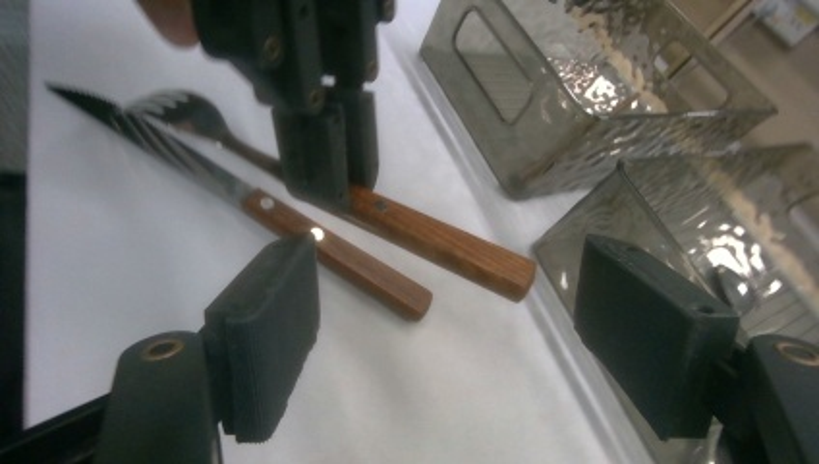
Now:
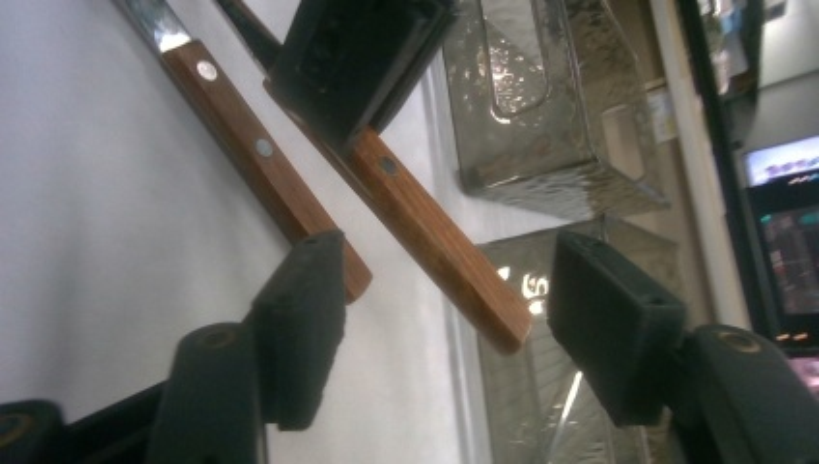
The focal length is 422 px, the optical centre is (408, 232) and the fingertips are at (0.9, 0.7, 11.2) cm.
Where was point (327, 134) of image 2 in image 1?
[330, 204]
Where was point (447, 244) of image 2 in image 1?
[438, 238]
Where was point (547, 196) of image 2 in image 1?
[598, 167]
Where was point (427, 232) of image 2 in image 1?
[418, 236]
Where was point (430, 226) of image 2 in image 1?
[422, 231]
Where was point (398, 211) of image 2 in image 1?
[394, 231]
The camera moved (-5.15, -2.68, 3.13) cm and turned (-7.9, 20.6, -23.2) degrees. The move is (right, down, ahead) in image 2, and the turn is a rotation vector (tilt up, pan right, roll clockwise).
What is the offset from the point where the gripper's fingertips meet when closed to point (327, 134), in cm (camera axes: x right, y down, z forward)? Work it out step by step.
In image 1: (330, 204)
Lens distortion: small
Corrected for the turn = (330, 204) rotated by (7.9, -20.6, 23.2) degrees = (188, 70)
Disparity in x = 188 - 327 = -139 px
Pixels from centre = 188 - 408 = -220 px
Depth = (focal length × move right - pixels from centre × move ahead) / disparity = (422 × (-5.15) - (-220) × 3.13) / (-139) = (-2173.3 - (-688.6)) / (-139) = -1484.7 / (-139) = 10.7 cm
Right of the camera = (x - centre x) × depth / focal length = (327 - 408) × 10.7 / 422 = -2.1 cm
Down from the camera = (y - centre y) × depth / focal length = (134 - 232) × 10.7 / 422 = -2.5 cm
Offset = (right, down, depth) - fingertips = (-2.1, -2.5, 10.7) - (0.9, 0.7, 11.2) = (-3.0, -3.2, -0.5) cm
Would closing now pinch that exact spot? no
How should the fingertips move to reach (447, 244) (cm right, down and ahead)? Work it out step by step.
In image 1: (438, 238)
Lens distortion: small
Corrected for the turn = (438, 238) rotated by (7.9, -20.6, 23.2) degrees = (294, 160)
Disparity in x = 294 - 447 = -153 px
Pixels from centre = 294 - 408 = -114 px
Depth = (focal length × move right - pixels from centre × move ahead) / disparity = (422 × (-5.15) - (-114) × 3.13) / (-153) = (-2173.3 - (-356.82)) / (-153) = -1816.48 / (-153) = 11.9 cm
Right of the camera = (x - centre x) × depth / focal length = (447 - 408) × 11.9 / 422 = 1.1 cm
Down from the camera = (y - centre y) × depth / focal length = (244 - 232) × 11.9 / 422 = 0.3 cm
Offset = (right, down, depth) - fingertips = (1.1, 0.3, 11.9) - (0.9, 0.7, 11.2) = (0.2, -0.4, 0.7) cm
Would closing now pinch that exact spot? maybe
